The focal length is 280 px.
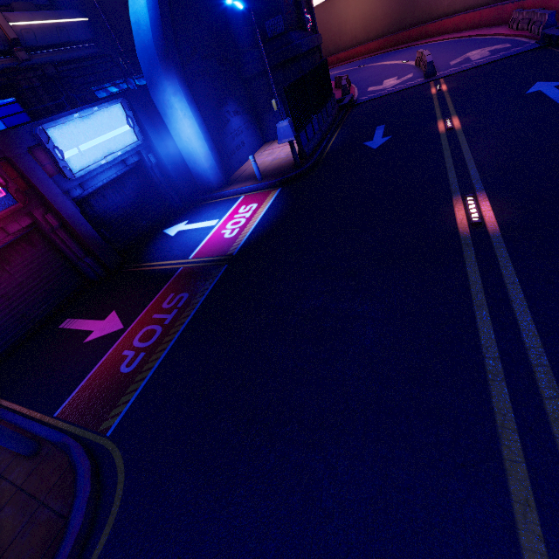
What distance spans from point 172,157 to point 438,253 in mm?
12545

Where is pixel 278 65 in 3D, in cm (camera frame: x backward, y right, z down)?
(-1459, -7, -1114)

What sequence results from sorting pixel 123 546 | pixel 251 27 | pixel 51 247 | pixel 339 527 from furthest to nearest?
1. pixel 251 27
2. pixel 51 247
3. pixel 123 546
4. pixel 339 527

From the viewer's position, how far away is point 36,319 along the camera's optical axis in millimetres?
8938

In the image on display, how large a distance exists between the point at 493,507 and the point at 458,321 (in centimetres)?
231

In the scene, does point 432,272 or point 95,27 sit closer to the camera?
point 432,272

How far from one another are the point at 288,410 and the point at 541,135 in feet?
31.7

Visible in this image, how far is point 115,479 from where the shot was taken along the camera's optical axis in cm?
419

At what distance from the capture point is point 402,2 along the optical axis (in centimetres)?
3195

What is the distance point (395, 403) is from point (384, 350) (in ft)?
2.74

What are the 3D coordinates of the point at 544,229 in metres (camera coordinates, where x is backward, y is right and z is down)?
(-5.07, 4.81, -0.91)

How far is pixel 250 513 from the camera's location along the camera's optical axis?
3311 millimetres

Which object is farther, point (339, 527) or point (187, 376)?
point (187, 376)

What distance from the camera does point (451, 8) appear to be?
26.9 meters

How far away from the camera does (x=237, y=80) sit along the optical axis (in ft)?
49.2

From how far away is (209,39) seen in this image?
1307 centimetres

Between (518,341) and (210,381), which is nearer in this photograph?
(518,341)

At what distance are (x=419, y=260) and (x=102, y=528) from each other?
6.57 metres

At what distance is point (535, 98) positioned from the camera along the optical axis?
9.48 meters

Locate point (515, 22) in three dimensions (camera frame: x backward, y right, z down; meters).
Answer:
(-18.08, 15.28, -16.64)

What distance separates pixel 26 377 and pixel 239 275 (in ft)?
19.4

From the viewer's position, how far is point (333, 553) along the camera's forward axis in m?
2.82

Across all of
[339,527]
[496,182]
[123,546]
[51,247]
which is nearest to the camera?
[339,527]
